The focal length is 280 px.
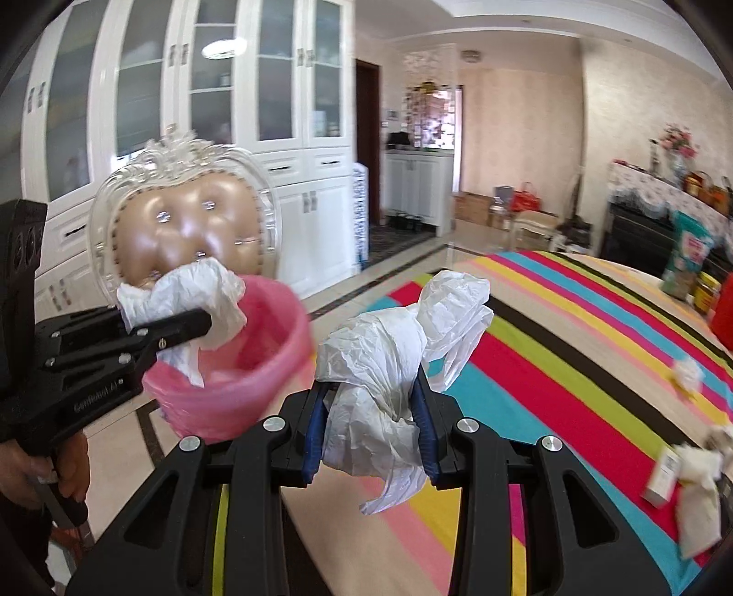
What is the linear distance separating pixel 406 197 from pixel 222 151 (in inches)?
112.33

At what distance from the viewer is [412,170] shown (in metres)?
2.990

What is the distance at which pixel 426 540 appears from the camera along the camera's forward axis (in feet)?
0.464

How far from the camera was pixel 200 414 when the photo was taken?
0.231m

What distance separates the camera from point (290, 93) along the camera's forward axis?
123.9cm

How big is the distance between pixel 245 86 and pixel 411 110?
2542mm

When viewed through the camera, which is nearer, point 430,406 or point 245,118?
point 430,406

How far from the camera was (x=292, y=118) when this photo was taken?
1.330m

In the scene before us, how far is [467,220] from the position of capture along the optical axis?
3.798 meters

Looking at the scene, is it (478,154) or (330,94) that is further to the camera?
(478,154)

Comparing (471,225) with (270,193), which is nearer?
(270,193)

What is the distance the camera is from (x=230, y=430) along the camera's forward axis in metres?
0.256

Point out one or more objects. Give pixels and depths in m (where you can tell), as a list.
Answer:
- striped bench (573,367): 0.282 m
- small white wad (687,376)
- pink bin (257,367)
- tufted chair (188,229): 0.549 m
- small box (662,472)
- scrunched clear plastic bag (390,367)

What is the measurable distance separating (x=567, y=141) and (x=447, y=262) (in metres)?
2.515

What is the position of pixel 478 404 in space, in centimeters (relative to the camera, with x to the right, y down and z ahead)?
(10.7, 9.9, 25.1)

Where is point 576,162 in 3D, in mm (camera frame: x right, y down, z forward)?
(2659, -1801, 2569)

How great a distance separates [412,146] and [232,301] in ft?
11.604

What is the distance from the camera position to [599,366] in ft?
0.901
